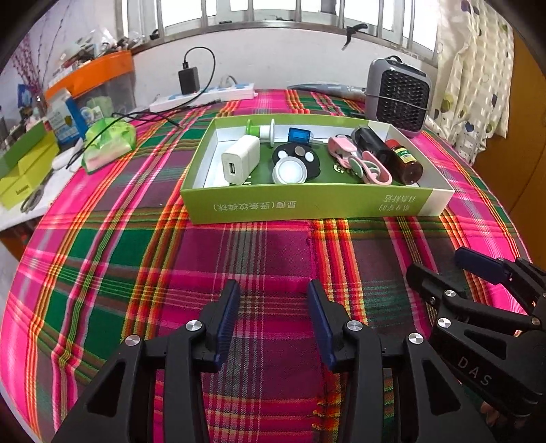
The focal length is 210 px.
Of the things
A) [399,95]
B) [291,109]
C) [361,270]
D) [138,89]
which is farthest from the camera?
[138,89]

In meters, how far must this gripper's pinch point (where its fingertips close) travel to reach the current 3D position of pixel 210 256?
0.047

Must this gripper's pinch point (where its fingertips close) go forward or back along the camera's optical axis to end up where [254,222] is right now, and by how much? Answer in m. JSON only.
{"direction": "forward", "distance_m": 0.030}

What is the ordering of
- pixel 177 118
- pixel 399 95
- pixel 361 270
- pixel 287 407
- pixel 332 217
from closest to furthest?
pixel 287 407 → pixel 361 270 → pixel 332 217 → pixel 399 95 → pixel 177 118

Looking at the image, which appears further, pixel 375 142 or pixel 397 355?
pixel 375 142

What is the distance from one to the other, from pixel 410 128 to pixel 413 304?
30.2 cm

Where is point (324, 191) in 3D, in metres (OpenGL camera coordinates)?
(0.035, 0.027, -0.138)

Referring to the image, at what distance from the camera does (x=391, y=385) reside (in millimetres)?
82

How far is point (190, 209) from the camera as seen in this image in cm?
14.4

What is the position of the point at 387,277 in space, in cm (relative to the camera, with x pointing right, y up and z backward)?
(8.1, -3.2, -12.9)

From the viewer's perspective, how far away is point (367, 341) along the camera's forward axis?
67mm

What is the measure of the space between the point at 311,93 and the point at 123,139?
43.3cm

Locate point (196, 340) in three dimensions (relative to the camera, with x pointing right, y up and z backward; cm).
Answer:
(-3.0, -4.3, -7.1)

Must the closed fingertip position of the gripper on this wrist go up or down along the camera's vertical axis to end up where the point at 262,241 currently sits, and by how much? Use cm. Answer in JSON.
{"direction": "up", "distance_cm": 2.8}

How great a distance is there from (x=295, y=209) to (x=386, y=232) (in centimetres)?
7.8

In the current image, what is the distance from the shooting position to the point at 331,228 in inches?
6.15

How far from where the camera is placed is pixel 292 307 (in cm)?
11.8

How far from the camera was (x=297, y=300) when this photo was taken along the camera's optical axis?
0.121 m

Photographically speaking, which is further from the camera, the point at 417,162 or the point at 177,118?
the point at 177,118

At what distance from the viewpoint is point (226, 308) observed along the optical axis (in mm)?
92

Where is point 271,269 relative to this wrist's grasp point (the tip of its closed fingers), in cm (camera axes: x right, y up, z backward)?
(0.0, 1.1, -0.5)

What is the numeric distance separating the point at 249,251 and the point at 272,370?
0.260ft

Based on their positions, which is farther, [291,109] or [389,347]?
[291,109]

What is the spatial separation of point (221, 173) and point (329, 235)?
119 mm

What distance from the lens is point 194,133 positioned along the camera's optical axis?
0.885 feet

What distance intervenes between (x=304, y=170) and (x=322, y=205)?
0.119 ft

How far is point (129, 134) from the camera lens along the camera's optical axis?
0.809 feet
